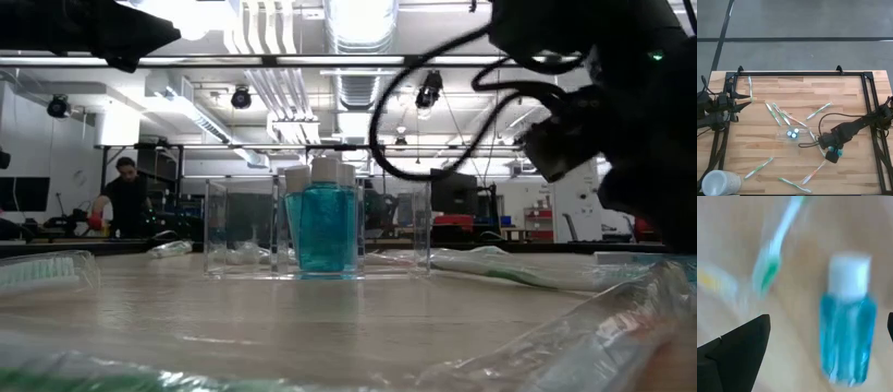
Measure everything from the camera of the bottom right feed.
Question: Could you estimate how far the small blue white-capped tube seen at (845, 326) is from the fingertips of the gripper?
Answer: The gap between the jaw tips and the small blue white-capped tube seen at (845, 326) is about 0.5 inches.

